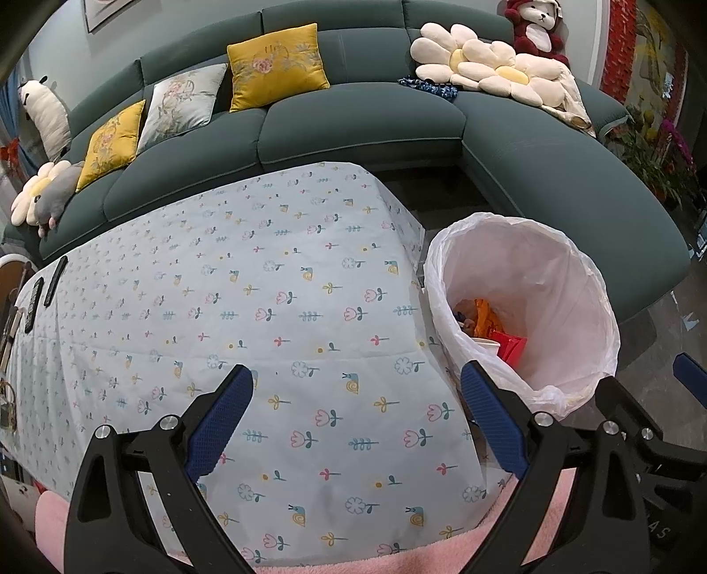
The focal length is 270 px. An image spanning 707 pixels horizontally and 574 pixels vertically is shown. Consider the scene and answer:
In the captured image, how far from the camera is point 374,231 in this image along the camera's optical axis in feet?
1.122

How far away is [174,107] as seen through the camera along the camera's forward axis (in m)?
0.768

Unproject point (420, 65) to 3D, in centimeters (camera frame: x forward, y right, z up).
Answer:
(96.1, 31.9, 106.9)

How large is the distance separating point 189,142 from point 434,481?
3.686ft

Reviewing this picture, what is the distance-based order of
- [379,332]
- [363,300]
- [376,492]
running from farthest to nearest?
[363,300], [379,332], [376,492]

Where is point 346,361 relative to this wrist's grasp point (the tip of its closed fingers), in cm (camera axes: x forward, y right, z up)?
(11.8, -0.8, -3.5)

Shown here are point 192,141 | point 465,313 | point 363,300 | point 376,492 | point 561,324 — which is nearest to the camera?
point 376,492

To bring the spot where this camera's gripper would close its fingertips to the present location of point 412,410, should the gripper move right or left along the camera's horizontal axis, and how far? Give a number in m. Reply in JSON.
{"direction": "right", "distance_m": 0.051}

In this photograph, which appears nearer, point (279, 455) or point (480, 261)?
point (279, 455)

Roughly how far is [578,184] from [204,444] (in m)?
0.801

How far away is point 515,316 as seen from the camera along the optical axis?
41.1cm

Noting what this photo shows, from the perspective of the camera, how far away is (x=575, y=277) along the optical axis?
28.4cm

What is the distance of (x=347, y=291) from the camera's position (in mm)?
294

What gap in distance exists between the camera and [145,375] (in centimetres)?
24.4

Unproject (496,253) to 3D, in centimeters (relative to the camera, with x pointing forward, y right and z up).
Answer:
(35.1, 20.3, 4.7)

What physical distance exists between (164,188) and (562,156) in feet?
4.138

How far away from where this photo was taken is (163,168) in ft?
2.335

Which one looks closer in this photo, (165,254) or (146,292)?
(146,292)

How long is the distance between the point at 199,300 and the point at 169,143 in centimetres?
93.6

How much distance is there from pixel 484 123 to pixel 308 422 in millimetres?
925

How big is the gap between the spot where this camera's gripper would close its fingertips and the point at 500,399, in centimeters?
7.3

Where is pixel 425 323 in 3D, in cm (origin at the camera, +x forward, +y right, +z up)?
(25.9, 6.9, -3.6)

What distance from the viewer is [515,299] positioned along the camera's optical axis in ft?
1.295

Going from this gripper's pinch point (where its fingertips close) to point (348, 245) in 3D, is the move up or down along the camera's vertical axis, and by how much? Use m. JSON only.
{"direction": "up", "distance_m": 0.085}

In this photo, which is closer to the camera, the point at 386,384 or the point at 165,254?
the point at 386,384

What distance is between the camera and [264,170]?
0.784m

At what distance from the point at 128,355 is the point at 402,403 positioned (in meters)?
0.344
